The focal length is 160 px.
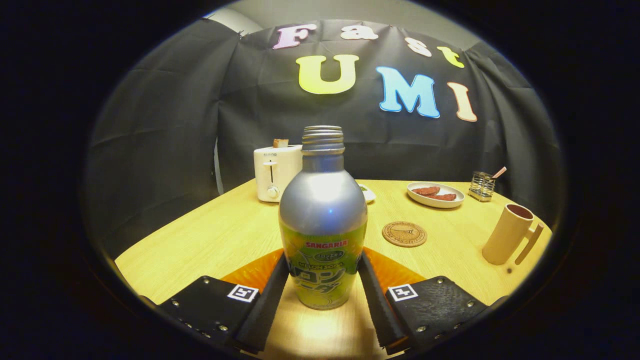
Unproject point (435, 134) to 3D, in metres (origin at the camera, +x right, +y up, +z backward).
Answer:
(0.568, 0.308, -0.660)

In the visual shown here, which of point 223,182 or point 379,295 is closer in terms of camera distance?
point 379,295

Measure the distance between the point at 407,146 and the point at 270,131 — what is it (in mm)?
648

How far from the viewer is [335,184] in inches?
3.76

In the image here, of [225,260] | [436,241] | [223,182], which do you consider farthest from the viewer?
[223,182]

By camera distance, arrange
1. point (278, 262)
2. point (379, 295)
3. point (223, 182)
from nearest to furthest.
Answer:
point (379, 295) < point (278, 262) < point (223, 182)

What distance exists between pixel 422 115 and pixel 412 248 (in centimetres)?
75.4

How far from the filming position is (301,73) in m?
0.599

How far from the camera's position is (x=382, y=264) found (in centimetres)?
10.5

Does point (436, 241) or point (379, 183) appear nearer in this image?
point (436, 241)

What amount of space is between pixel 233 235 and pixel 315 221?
0.250 m

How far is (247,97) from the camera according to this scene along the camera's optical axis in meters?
0.639

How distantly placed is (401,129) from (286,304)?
0.810 metres

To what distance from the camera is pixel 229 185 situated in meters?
0.791

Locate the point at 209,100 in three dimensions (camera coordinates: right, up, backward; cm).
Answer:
(-60.7, 52.5, -58.7)

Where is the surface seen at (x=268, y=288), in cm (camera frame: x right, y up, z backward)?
(-3.3, -7.0, -7.5)

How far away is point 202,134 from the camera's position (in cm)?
60.7

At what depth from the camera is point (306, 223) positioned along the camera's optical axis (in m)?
0.088

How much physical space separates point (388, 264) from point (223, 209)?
398 mm

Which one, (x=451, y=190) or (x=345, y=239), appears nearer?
(x=345, y=239)

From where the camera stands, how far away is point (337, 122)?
0.671m

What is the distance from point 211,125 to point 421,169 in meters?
1.104

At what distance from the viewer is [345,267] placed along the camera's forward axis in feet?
0.335
